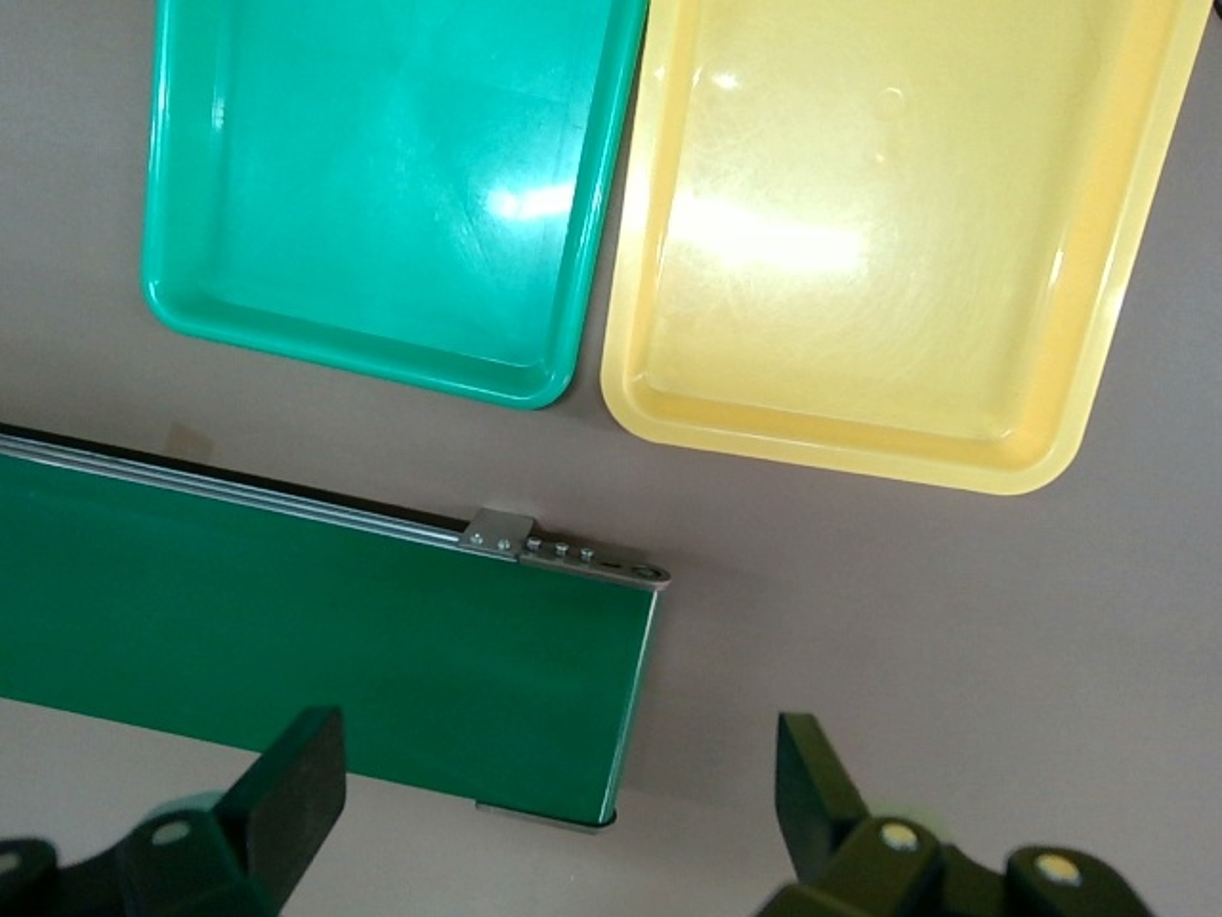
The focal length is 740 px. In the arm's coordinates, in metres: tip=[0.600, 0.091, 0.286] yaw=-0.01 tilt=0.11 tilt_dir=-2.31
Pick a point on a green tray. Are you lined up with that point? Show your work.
Green tray: pixel (379, 172)
Going straight down, the gripper lands at: (626, 468)
Gap right in the picture ≈ -0.141 m
Gap up in the picture ≈ 0.173 m
Picture right, in the arm's axes = (cos(yaw), sin(yaw)) = (cos(-0.01), sin(-0.01)) = (1.000, -0.010)
Picture up, in the arm's axes = (-sin(yaw), cos(yaw)) = (0.010, 1.000)
Move = gap right × picture right + gap up × picture up = -0.141 × (1.000, -0.010) + 0.173 × (0.010, 1.000) = (-0.139, 0.174) m
Target = tip + move = (0.600, 0.091) + (-0.139, 0.174) = (0.461, 0.265) m
Length of the move = √((-0.139)² + 0.174²) = 0.223 m
Lined up (within 0.02 m)? 0.223 ≥ 0.02, so no
